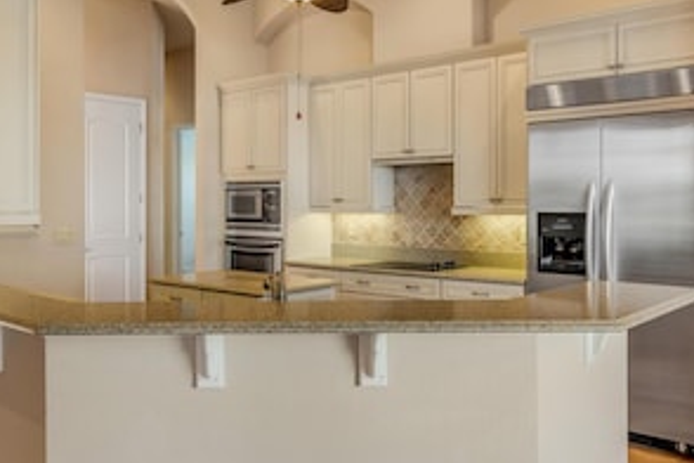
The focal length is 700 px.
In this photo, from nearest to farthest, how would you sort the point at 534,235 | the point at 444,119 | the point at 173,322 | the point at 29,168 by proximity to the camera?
the point at 173,322 < the point at 29,168 < the point at 534,235 < the point at 444,119

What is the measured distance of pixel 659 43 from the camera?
3.82 metres

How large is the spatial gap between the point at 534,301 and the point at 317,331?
784 millimetres

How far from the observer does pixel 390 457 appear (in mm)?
2244

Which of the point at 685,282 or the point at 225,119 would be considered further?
the point at 225,119

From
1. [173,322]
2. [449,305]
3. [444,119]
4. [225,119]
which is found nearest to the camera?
[173,322]

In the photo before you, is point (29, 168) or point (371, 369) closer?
point (371, 369)

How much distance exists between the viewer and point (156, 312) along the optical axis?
2.12 meters

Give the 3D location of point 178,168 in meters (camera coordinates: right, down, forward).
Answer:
(-1.96, -0.73, 7.95)

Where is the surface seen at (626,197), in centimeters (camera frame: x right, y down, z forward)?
(149, -19, 392)

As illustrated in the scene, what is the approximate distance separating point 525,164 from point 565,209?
62 centimetres

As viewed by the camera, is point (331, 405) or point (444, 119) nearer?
point (331, 405)

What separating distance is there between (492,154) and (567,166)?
0.75m

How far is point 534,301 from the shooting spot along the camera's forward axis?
242 centimetres

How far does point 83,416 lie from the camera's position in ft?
6.98

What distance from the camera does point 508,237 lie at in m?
5.18

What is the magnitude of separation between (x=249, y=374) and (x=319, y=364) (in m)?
0.22

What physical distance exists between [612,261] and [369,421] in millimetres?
2234

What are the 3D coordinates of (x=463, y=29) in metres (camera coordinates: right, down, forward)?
(0.84, -1.48, 5.15)

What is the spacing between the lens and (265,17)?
6.31 m

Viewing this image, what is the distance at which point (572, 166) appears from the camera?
13.5ft

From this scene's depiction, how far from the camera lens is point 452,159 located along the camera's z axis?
5070 millimetres

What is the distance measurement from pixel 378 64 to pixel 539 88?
4.86 feet
